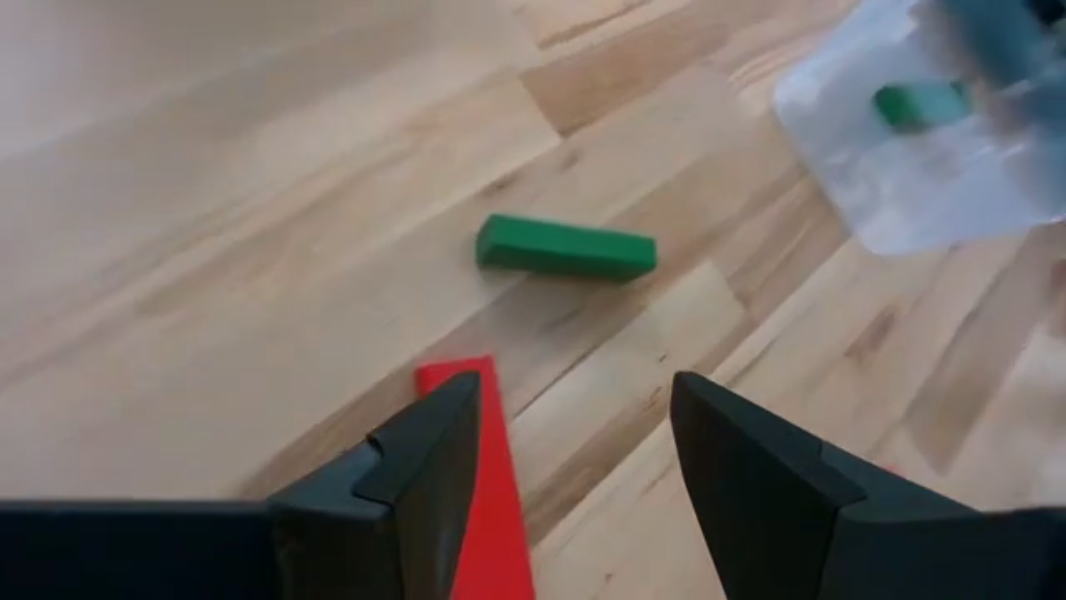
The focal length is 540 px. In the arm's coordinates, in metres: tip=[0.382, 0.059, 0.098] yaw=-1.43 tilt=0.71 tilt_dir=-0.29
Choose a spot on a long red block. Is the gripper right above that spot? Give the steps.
Long red block: at (487, 502)
Spot straight below the gripper: (468, 428)
Error right in the image: about 0.006 m
Error up in the image: about -0.026 m
Image right, in the arm's axes = (cos(yaw), sin(yaw)) = (cos(-1.43), sin(-1.43)) = (0.140, -0.990)
Image up, in the arm's axes = (-sin(yaw), cos(yaw)) = (0.990, 0.140)
Move = error right * image right + error up * image up = 0.006 * (0.140, -0.990) + (-0.026) * (0.990, 0.140) = (-0.025, -0.010) m
Goal = tip + move = (0.382, 0.059) + (-0.025, -0.010) = (0.357, 0.049) m
Length of the move = sqrt((-0.025)^2 + (-0.010)^2) = 0.027 m
Lined up (within 0.02 m)? 0.027 >= 0.02, so no
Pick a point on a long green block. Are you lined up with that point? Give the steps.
Long green block: at (567, 249)
Spot straight below the gripper: (468, 428)
Error right in the image: about 0.032 m
Error up in the image: about 0.069 m
Image right, in the arm's axes = (cos(yaw), sin(yaw)) = (cos(-1.43), sin(-1.43)) = (0.140, -0.990)
Image up, in the arm's axes = (-sin(yaw), cos(yaw)) = (0.990, 0.140)
Move = error right * image right + error up * image up = 0.032 * (0.140, -0.990) + 0.069 * (0.990, 0.140) = (0.073, -0.022) m
Goal = tip + move = (0.382, 0.059) + (0.073, -0.022) = (0.455, 0.037) m
Length of the move = sqrt(0.073^2 + (-0.022)^2) = 0.076 m
Lined up (within 0.02 m)? 0.076 >= 0.02, so no
